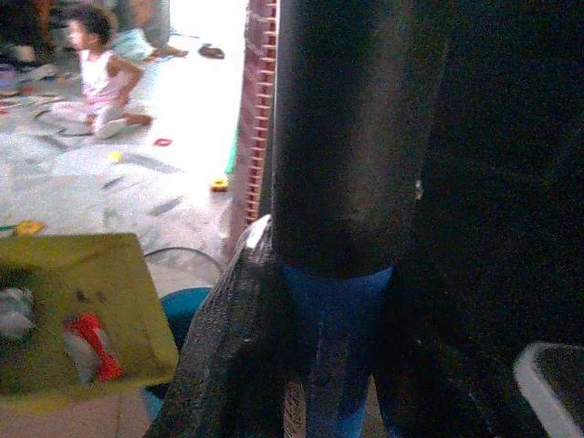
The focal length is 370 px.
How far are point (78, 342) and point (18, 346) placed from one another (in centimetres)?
7.9

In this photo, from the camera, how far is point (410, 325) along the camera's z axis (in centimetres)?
6.2

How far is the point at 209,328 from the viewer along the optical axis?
6.1 cm

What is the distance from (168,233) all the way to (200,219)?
5.19 inches

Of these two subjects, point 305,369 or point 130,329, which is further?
point 130,329

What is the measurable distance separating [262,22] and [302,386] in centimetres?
60.6

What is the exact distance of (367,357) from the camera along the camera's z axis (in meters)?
0.07

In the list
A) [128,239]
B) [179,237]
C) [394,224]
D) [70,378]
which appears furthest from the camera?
[179,237]

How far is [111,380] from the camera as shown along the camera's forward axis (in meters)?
0.53

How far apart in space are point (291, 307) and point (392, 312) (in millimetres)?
18

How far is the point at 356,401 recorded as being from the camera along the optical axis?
0.08 m

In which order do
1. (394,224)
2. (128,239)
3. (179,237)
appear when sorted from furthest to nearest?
(179,237) → (128,239) → (394,224)

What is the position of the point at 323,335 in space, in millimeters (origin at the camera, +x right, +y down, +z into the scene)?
(6, 23, 69)

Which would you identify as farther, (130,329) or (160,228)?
(160,228)

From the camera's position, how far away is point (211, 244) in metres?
1.24

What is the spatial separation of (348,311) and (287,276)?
1.2cm

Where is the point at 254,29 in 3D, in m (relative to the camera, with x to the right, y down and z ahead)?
(-0.063, -0.311, 0.620)

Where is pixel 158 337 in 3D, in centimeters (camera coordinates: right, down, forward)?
(-21.6, 19.9, 60.0)

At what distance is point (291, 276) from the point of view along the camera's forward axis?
0.07 m

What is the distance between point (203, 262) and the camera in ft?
3.79

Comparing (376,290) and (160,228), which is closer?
(376,290)

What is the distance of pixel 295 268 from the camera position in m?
0.07

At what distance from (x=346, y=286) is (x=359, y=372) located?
0.084ft
